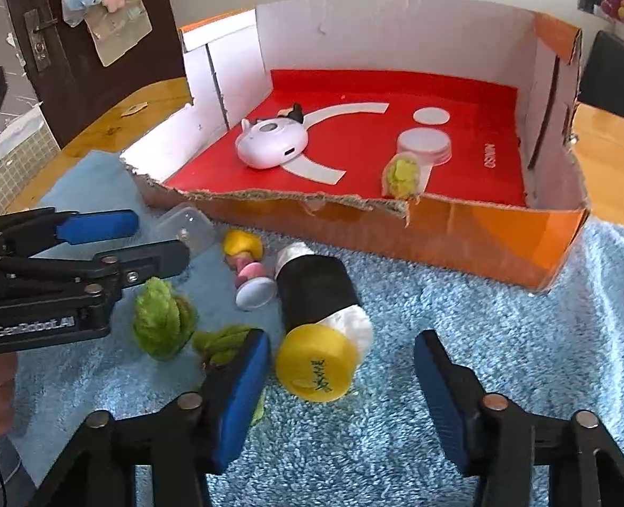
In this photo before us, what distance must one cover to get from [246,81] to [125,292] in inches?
9.29

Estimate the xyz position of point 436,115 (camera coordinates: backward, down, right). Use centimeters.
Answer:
(-25.6, -12.3, 10.7)

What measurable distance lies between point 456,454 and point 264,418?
0.082m

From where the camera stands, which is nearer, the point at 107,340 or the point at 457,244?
the point at 457,244

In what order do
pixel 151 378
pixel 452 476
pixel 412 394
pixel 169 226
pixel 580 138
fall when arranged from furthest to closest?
pixel 580 138, pixel 169 226, pixel 151 378, pixel 412 394, pixel 452 476

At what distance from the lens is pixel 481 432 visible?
62 mm

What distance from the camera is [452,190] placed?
0.184 metres

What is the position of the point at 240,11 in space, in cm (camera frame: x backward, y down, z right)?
(-25.5, -23.7, -7.6)

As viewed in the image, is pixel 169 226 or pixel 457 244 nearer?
pixel 457 244

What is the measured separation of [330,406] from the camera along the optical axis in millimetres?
121

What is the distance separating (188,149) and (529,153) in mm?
276

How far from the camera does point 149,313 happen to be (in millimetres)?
130

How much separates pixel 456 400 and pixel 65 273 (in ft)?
0.478

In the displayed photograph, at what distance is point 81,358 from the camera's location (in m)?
0.154

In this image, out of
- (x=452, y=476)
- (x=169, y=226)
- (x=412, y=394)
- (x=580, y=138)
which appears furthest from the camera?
(x=580, y=138)

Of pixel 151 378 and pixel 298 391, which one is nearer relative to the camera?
pixel 298 391

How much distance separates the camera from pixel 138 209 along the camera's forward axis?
0.778 ft

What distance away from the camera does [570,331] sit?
11.5 centimetres

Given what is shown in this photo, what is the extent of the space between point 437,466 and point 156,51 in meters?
1.748

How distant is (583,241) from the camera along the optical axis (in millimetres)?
140

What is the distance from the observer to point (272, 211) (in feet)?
0.531

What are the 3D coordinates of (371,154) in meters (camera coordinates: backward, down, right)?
(-0.227, -0.072, 0.042)

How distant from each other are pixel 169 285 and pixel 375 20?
27.8 cm
